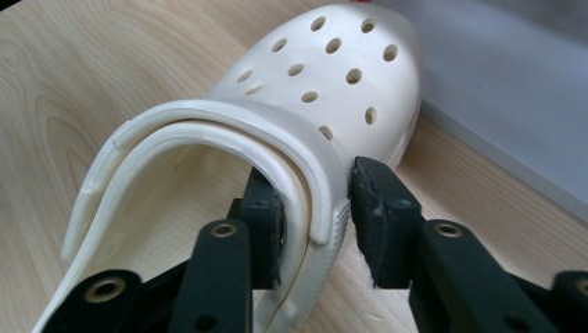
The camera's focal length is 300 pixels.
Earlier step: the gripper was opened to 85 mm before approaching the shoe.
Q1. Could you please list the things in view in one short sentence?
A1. In view are a cream clog, black gripper jaws, a light wood-grain surface and a pale grey surface at the right.

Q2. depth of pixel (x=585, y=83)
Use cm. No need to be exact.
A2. Around 18 centimeters.

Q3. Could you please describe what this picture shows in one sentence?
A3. A black two-jawed gripper has its jaws on either side of the edge of a cream clog with holes in its top, above a light wood-grain surface.

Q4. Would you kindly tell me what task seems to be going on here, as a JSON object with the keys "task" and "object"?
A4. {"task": "gripping or handling a shoe", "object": "cream clog"}

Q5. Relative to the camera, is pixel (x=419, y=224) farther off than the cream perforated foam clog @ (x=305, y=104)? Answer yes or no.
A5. No.

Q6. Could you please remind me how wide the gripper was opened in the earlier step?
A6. The gripper was opened to 85 mm.

